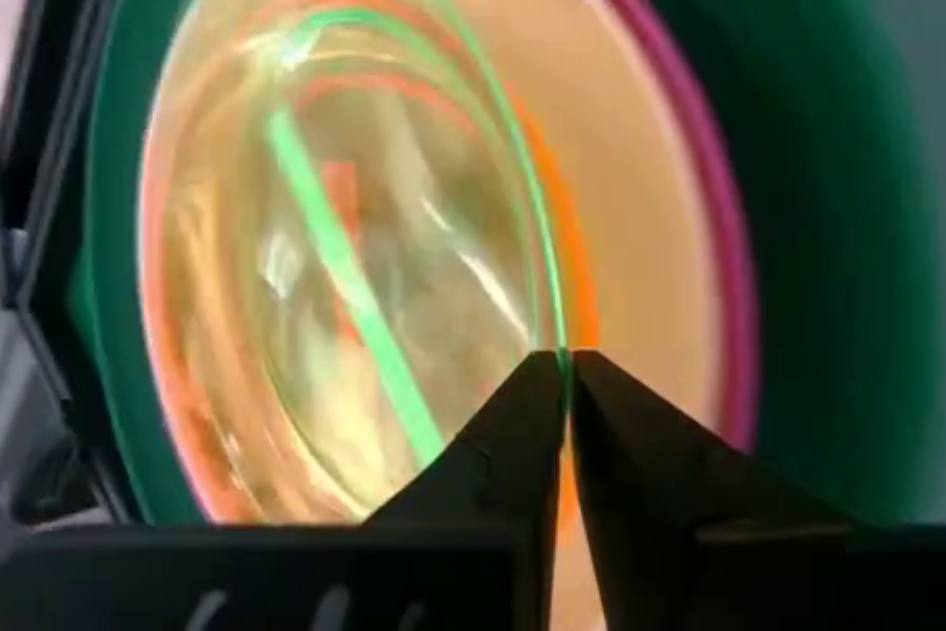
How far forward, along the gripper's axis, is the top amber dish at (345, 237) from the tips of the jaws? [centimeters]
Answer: Approx. 5.0 cm
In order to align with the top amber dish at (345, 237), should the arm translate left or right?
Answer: Left
